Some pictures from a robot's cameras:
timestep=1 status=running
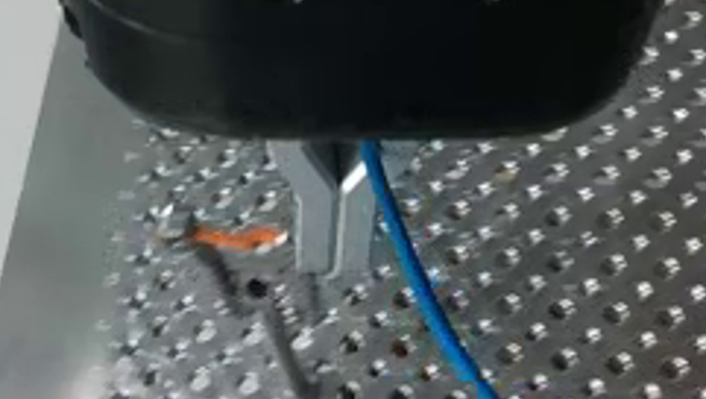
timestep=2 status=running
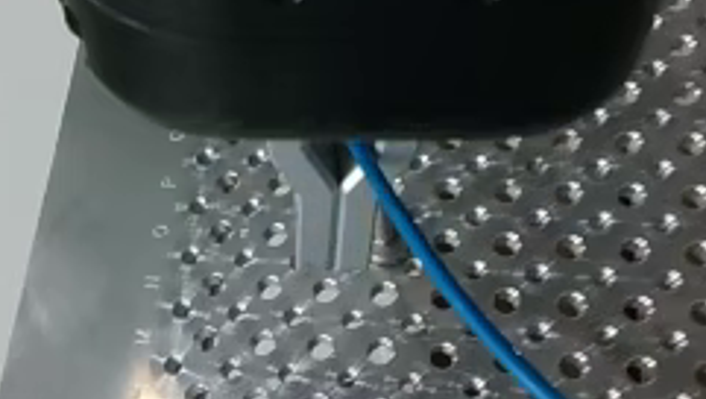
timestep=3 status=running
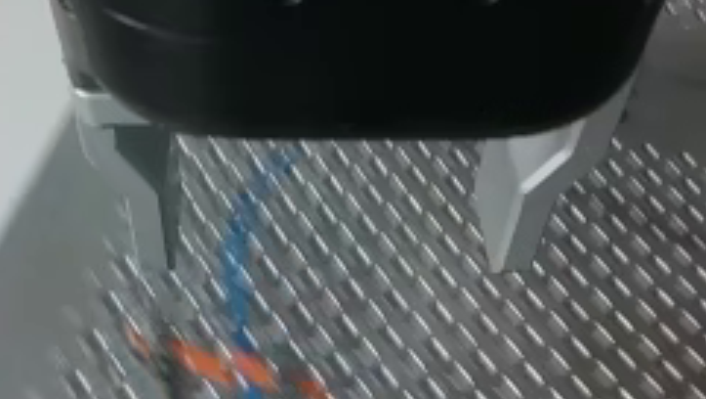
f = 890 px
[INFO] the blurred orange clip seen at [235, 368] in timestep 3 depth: 36.9 centimeters
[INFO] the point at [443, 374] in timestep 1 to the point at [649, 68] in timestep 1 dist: 16.4 centimeters
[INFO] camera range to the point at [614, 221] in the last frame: 46.2 centimeters
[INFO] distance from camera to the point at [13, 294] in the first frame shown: 36.7 centimeters
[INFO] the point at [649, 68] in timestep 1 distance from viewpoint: 40.3 centimeters
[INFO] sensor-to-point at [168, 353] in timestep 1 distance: 35.4 centimeters
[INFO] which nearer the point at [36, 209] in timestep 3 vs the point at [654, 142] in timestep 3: the point at [36, 209] in timestep 3
